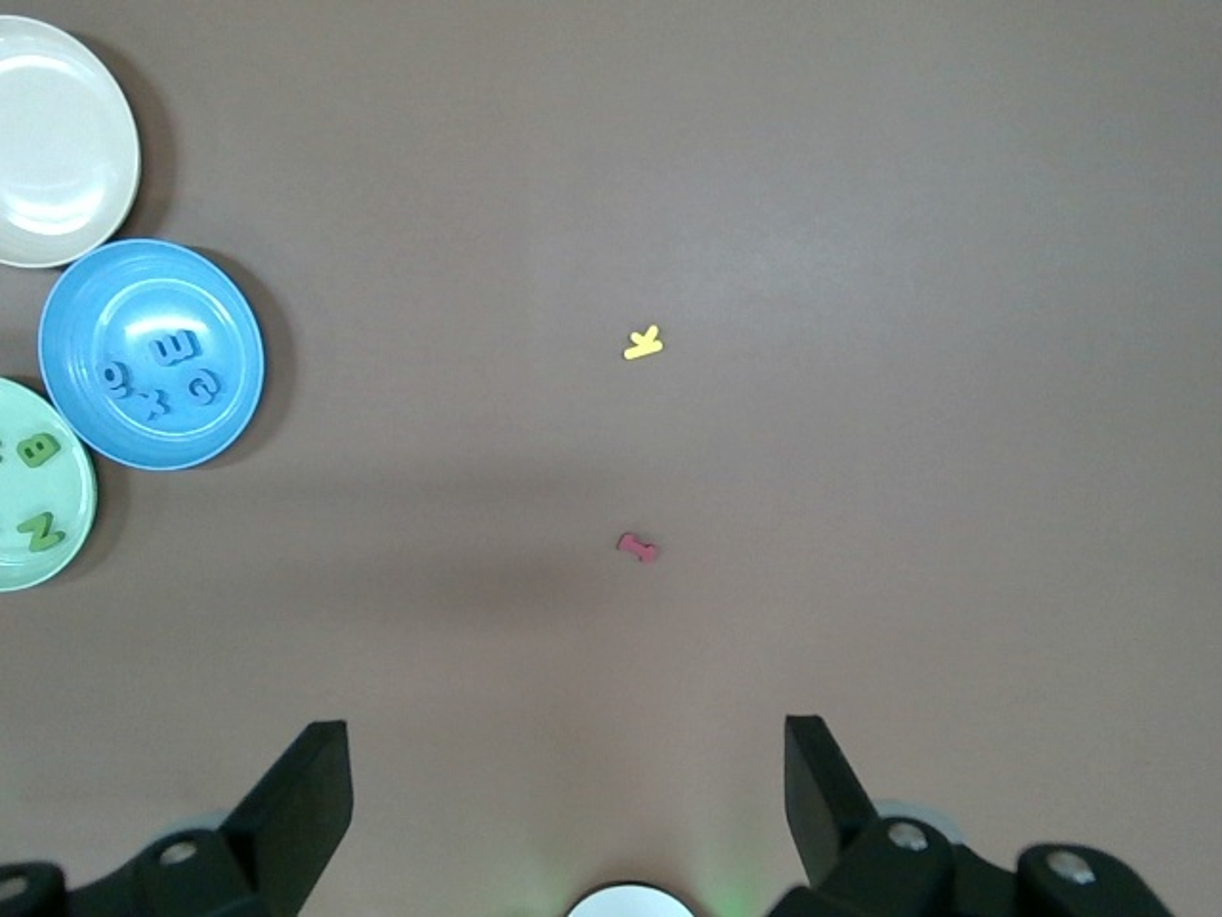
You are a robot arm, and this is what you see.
For the green plate at column 48, row 486 versus the blue plate at column 149, row 344 in the camera frame, the vertical direction is down.
Answer: to be horizontally centred in the photo, the blue plate at column 149, row 344 moves right.
